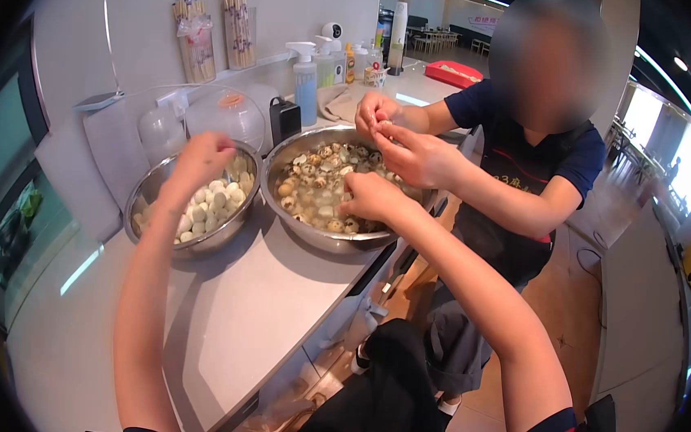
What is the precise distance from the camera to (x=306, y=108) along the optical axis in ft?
2.050

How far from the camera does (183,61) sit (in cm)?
42.6

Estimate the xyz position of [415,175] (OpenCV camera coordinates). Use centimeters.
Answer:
(9.5, -5.5, 33.0)

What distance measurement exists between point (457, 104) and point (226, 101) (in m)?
0.602

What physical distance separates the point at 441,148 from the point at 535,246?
1.756ft

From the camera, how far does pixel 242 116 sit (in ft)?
1.802

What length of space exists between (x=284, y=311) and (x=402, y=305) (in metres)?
0.965

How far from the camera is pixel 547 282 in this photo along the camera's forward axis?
1.179m

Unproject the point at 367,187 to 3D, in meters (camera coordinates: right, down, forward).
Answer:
(0.029, -0.037, 0.323)

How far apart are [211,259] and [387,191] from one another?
30.1 cm

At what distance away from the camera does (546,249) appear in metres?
0.575

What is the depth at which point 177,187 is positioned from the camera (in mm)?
236

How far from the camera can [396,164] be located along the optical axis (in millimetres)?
334

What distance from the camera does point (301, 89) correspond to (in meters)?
0.590

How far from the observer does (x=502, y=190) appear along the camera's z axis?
0.340m

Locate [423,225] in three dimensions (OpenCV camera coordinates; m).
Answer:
(0.086, 0.010, 0.269)
